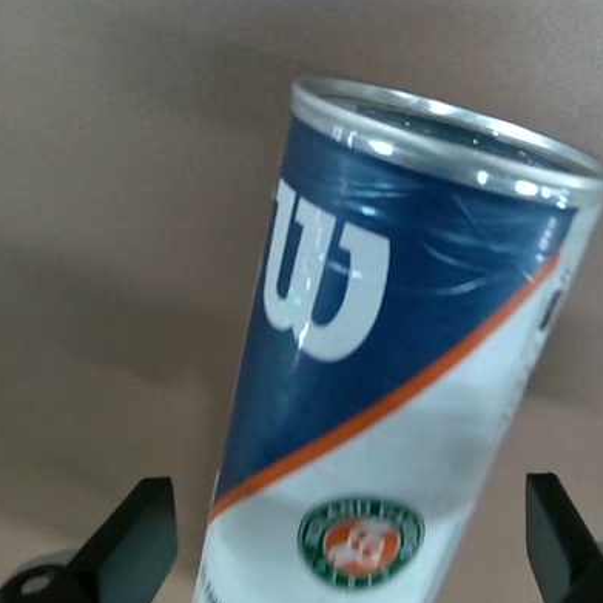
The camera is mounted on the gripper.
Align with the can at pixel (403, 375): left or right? right
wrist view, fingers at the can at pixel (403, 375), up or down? up
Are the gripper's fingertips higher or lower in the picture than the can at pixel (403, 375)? lower
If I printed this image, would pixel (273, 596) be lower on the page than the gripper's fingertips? yes
